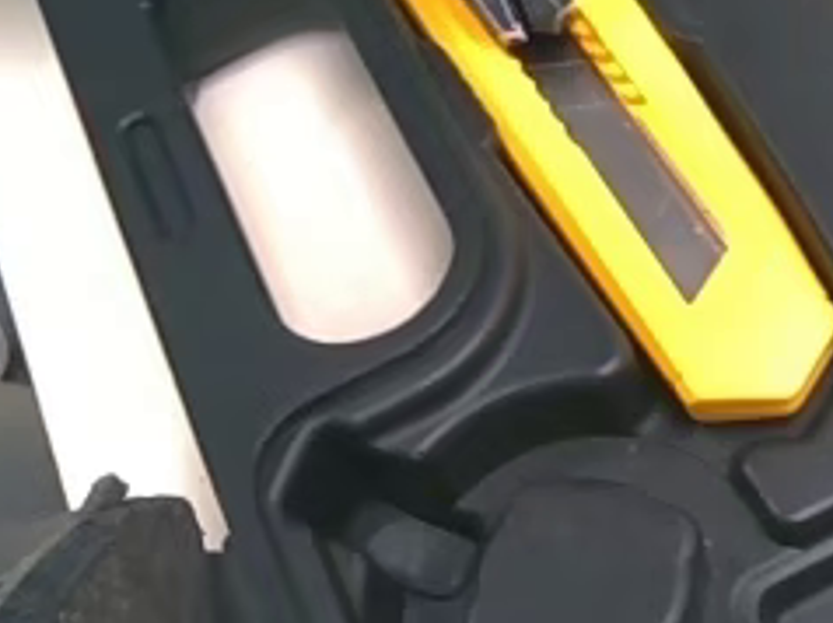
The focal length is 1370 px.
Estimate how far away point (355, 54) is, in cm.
22.3
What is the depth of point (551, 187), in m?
0.185
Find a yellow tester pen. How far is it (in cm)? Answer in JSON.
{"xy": [603, 124], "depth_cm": 18.8}
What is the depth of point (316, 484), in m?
0.166
